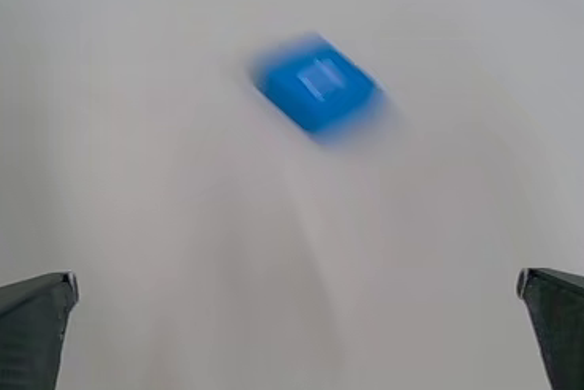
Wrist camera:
viewer distance to the small blue square block	8.4 in.
the small blue square block width (real)	1.4 in.
